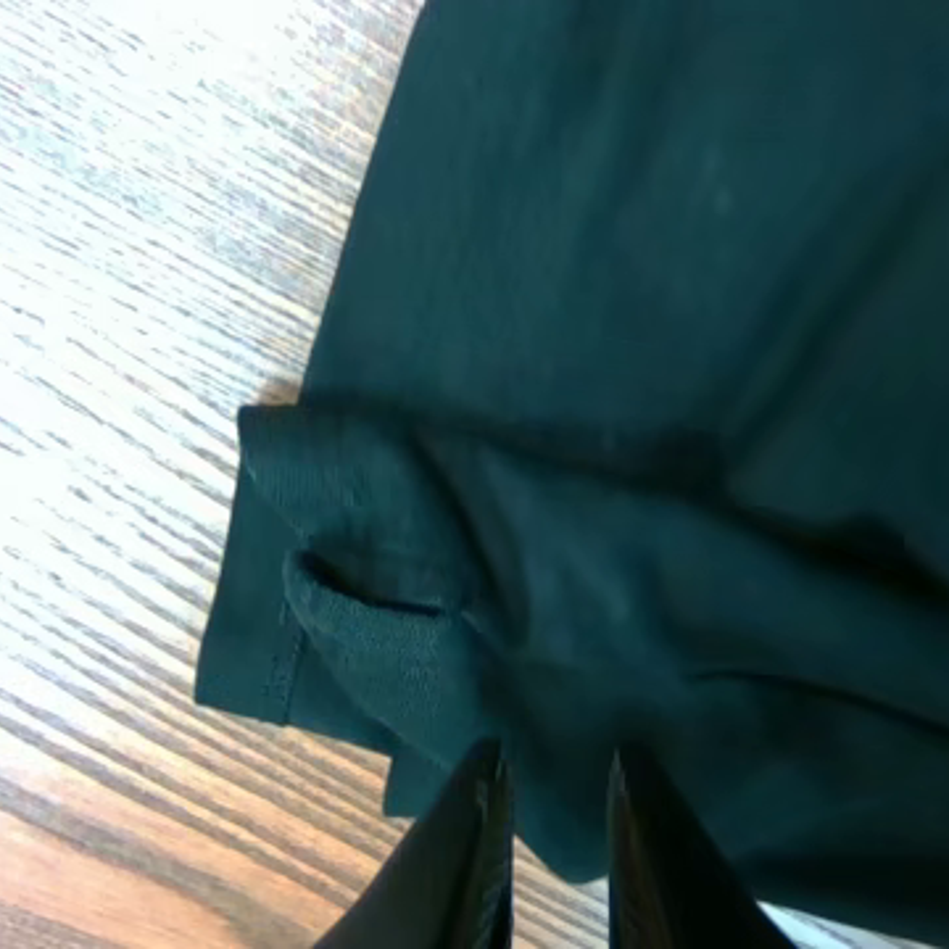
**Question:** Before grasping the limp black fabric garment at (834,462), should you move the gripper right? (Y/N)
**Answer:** Y

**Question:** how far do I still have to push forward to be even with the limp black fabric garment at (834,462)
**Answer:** About 9.9 centimeters.

